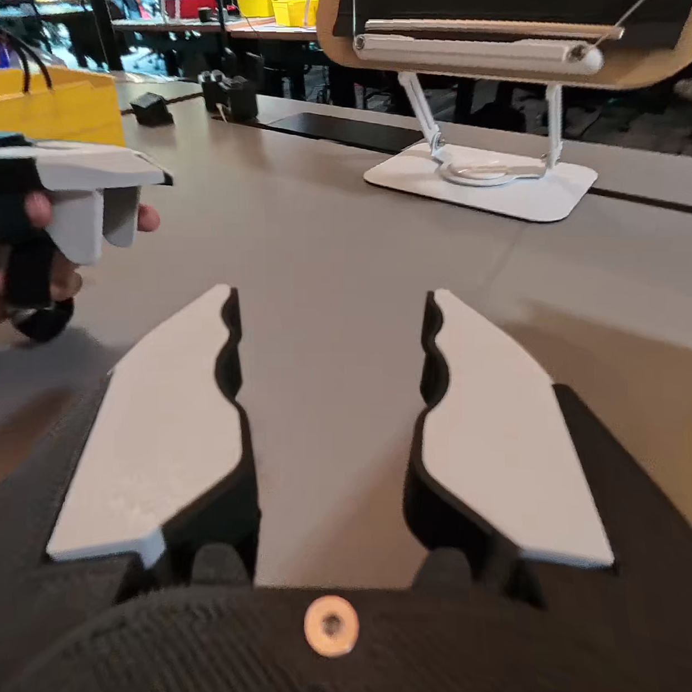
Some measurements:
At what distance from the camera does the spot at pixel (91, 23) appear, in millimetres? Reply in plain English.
From where the picture was taken, the spot at pixel (91, 23) is about 3348 millimetres away.
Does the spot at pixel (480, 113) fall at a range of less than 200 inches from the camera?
Yes.
